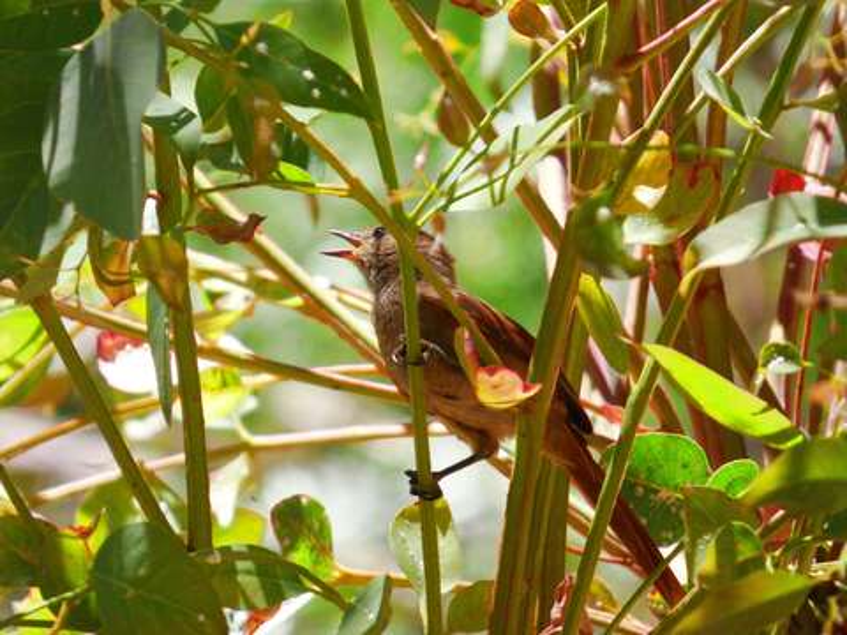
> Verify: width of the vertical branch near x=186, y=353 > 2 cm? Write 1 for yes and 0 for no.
0
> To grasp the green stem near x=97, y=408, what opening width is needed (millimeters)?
7
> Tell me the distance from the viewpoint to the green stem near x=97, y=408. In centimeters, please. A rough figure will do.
84
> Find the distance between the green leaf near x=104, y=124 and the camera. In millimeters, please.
733
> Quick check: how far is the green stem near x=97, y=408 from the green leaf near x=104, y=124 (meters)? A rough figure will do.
0.14
